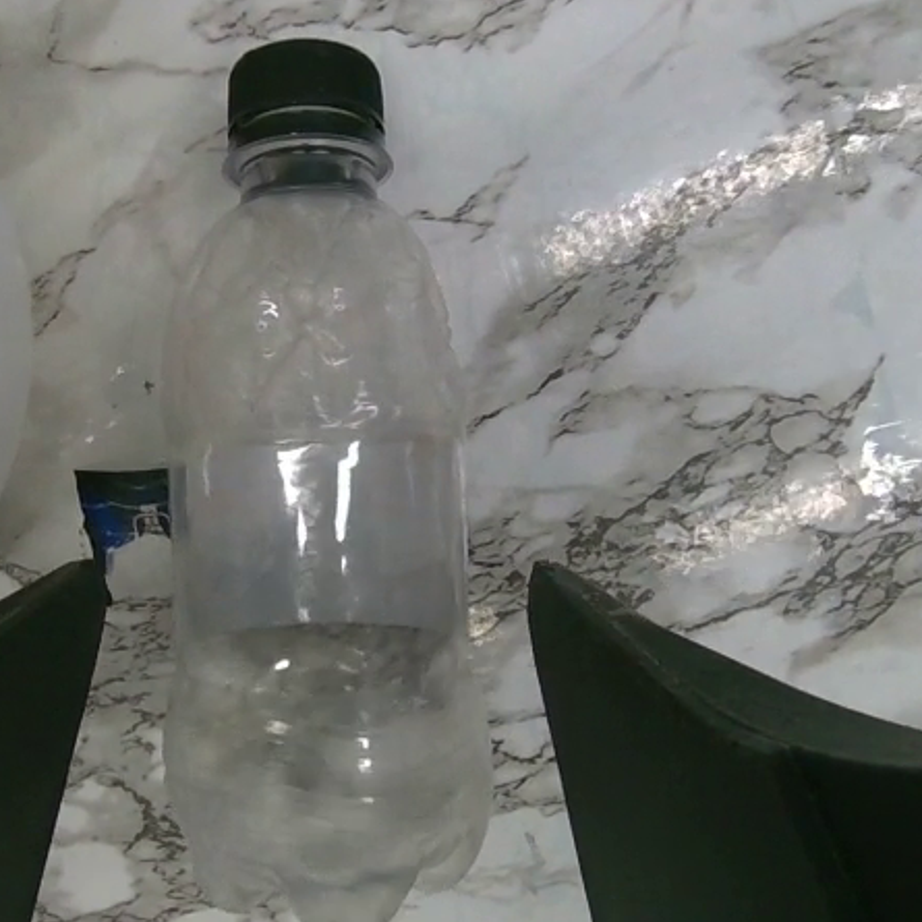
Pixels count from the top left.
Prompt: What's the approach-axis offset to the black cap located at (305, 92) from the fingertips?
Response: 6cm.

